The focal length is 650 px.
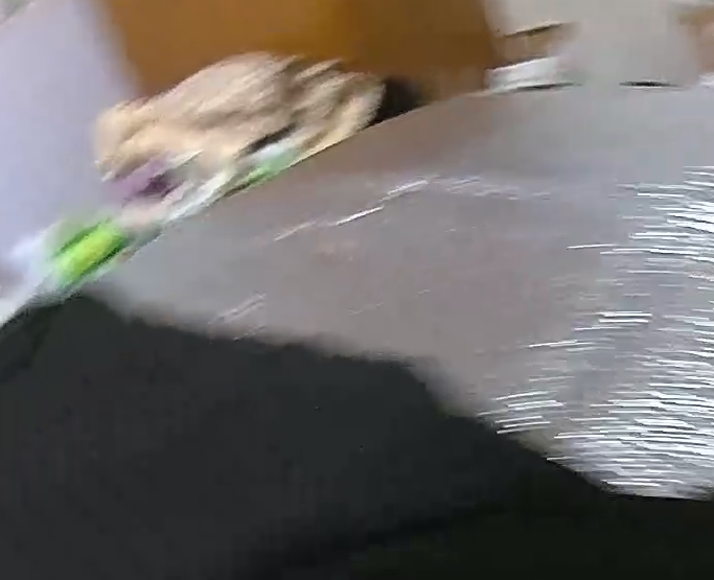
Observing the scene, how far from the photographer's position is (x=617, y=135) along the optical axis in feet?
1.567

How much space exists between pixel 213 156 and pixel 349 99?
22.5cm

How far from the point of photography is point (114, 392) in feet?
1.002

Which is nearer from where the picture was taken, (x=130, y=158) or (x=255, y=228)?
(x=255, y=228)

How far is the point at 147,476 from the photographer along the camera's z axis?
234mm

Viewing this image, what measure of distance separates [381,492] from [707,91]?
1.854ft

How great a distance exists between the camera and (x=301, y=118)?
0.995m

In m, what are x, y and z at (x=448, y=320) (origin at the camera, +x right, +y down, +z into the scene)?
(0.043, 0.014, 0.300)

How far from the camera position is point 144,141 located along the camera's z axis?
1.137 metres

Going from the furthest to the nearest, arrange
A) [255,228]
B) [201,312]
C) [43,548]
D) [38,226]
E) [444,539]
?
[38,226]
[255,228]
[201,312]
[43,548]
[444,539]

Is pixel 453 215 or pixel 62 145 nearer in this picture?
pixel 453 215

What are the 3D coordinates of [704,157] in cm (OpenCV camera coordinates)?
(23.6, -10.5, 39.7)

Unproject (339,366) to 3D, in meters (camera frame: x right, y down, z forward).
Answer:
(-0.007, 0.030, 0.252)

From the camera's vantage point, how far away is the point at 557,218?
0.366 m

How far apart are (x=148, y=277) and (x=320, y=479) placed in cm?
36.2

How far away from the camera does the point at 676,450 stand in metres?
0.189

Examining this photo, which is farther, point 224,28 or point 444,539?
point 224,28

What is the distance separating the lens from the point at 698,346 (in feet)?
0.759

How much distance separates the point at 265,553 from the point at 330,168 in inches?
18.77

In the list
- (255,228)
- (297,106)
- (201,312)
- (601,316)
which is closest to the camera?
(601,316)

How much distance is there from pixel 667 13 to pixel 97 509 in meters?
1.462

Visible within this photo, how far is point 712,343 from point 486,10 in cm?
145.2

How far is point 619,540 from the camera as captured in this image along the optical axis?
144 mm
